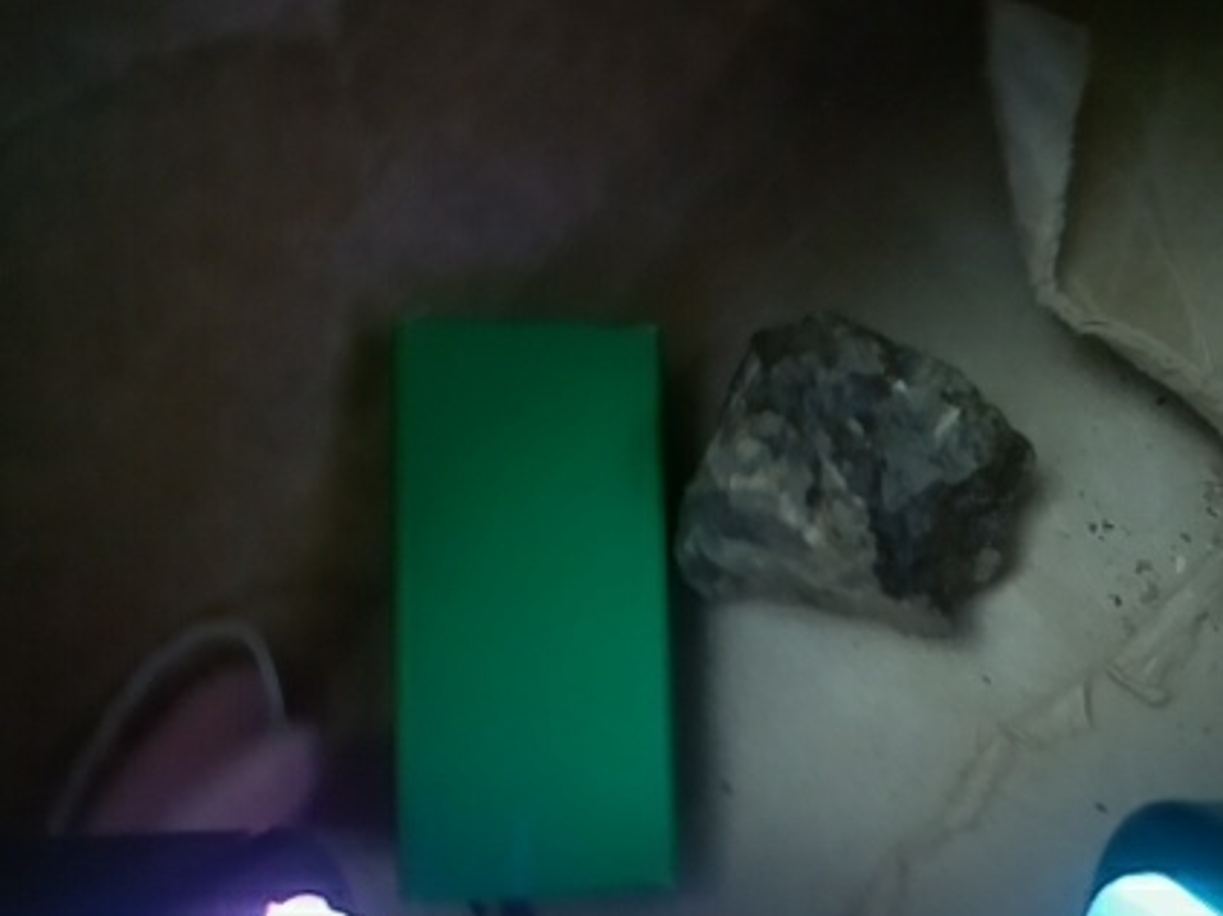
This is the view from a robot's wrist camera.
<question>Swinging the camera right or left: which one points it more at the dark lumpy rock?
A) left B) right</question>
<answer>B</answer>
<question>When the green block at (537, 607) and the dark lumpy rock are slid together sideways, which edge of the green block at (537, 607) makes contact, left or right?
A) left B) right</question>
<answer>B</answer>
